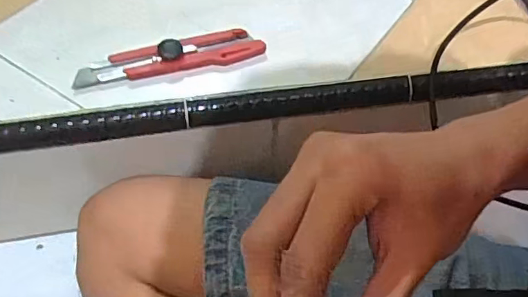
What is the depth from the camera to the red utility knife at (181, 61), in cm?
44.1
